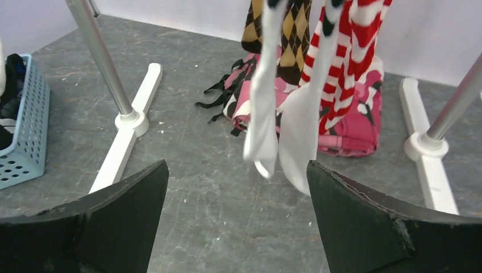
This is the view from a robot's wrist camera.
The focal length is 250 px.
Q: Is the light blue basket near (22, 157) leftwards compared to the claw? Reply YES or NO.
A: YES.
Q: What forward advance puts the fingertips level with the light blue basket? [cm]
A: 12.9 centimeters.
